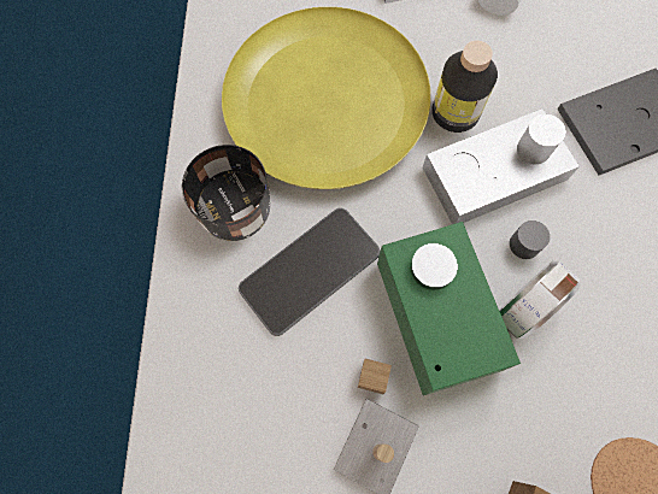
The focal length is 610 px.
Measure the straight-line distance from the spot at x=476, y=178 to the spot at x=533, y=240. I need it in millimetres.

88 mm

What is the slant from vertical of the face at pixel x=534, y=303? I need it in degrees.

63 degrees

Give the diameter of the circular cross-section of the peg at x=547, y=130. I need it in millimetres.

37 mm

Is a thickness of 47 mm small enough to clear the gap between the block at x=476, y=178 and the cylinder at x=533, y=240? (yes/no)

no

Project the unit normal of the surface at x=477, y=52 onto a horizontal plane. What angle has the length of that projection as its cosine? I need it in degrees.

90 degrees

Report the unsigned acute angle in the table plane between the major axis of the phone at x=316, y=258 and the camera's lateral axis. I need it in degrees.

39 degrees

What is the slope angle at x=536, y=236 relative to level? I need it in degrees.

0 degrees

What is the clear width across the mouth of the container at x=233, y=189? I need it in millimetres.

89 mm

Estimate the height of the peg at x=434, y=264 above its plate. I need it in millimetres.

14 mm

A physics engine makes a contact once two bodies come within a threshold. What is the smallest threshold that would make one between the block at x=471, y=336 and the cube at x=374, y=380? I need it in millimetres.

24 mm

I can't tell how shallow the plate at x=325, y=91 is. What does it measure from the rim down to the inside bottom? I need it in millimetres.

23 mm

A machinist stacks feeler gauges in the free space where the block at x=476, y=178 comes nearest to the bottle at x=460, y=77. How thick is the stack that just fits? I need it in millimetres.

22 mm

